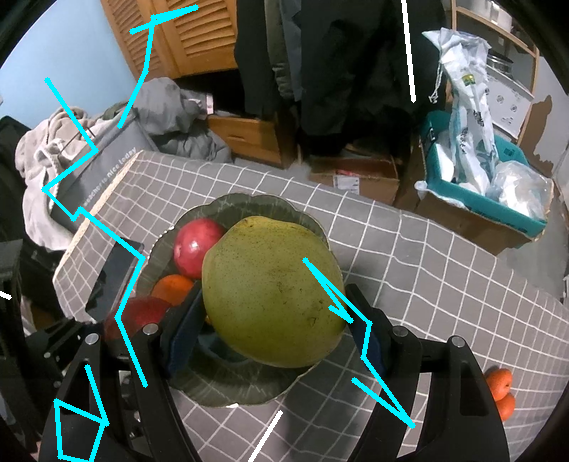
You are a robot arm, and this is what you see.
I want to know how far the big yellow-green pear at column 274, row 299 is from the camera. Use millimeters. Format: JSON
{"answer_mm": 79}

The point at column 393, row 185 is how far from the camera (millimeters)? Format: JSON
{"answer_mm": 558}

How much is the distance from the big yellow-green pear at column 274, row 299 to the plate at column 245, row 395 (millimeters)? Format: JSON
{"answer_mm": 190}

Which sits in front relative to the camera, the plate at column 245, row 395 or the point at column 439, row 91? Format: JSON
{"answer": "plate at column 245, row 395"}

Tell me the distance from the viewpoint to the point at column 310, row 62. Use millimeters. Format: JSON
{"answer_mm": 324}

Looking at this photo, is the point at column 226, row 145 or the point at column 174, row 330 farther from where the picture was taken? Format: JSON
{"answer": "point at column 226, row 145"}

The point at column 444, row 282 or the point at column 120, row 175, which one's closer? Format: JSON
{"answer": "point at column 444, row 282"}

